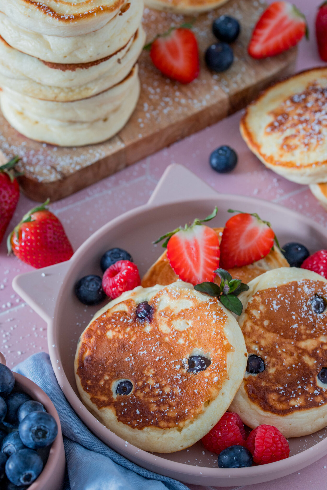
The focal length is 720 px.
Question: width of the whole strawberry seen at (x=40, y=239) in centimeters?
Answer: approx. 3.2 cm

Question: Estimate how far from the lens the fluffy pancake seen at (x=161, y=366) is. (in centimeters)
Answer: approx. 35.7 cm

Question: Could you tell me the width of the fluffy pancake seen at (x=161, y=366) in centimeters?
Answer: approx. 8.4 cm

Question: the red raspberry seen at (x=267, y=445), width
(in centimeters)
Answer: approx. 1.9 cm

Question: need width of the halved strawberry seen at (x=193, y=251)
(in centimeters)
Answer: approx. 3.5 cm

